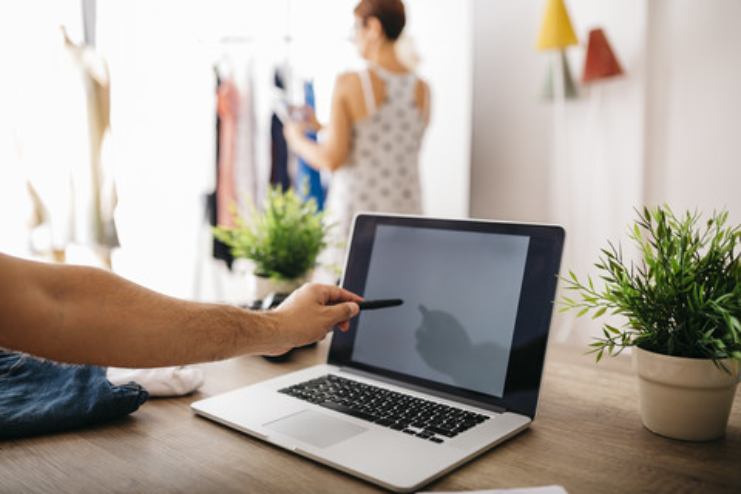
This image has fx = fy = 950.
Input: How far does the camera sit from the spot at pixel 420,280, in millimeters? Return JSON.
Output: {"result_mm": 1496}
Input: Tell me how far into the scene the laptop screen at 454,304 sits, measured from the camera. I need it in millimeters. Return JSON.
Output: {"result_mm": 1457}
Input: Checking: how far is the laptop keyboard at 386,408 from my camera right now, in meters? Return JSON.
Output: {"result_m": 1.380}
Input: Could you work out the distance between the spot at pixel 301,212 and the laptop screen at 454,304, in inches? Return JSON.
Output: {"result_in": 17.5}
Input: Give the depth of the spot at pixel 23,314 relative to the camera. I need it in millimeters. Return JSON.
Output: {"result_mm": 1211}
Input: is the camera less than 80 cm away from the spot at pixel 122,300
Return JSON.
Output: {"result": false}
